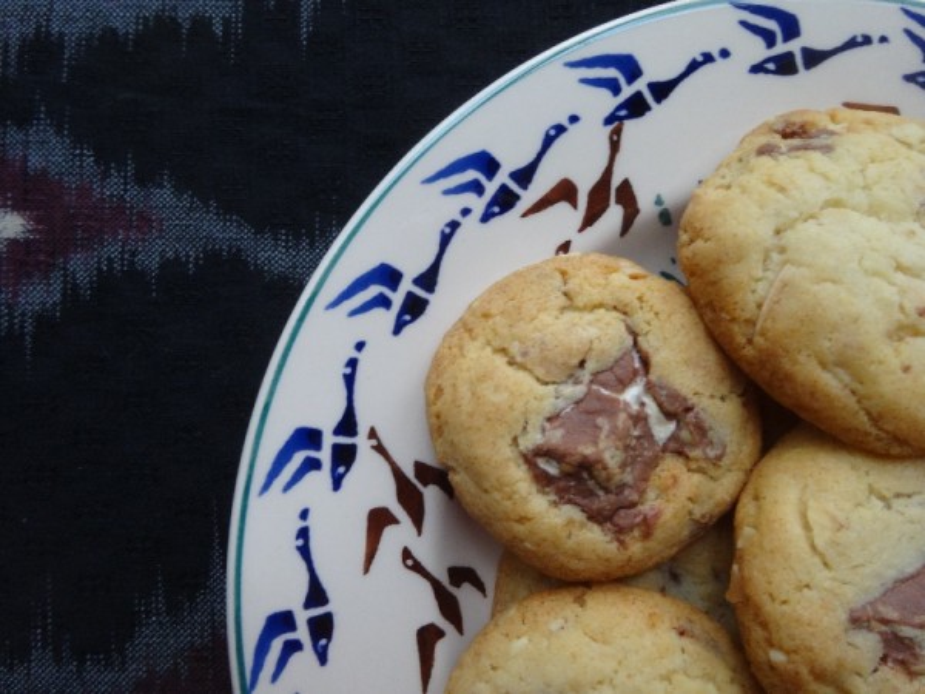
<question>I need the width of the melted chocolate piece near <618, 444>.</question>
<answer>About 3.6 cm</answer>
<question>Along the viewing direction, how far away is the melted chocolate piece near <618, 444>?</question>
<answer>About 34.9 cm</answer>
<question>In this picture, how far from the camera is the cookie near <589, 417>?</question>
<answer>About 35.1 cm</answer>
<question>Would a 4 cm slot accommodate the cookie near <589, 417> widthwise?</question>
<answer>Nope</answer>
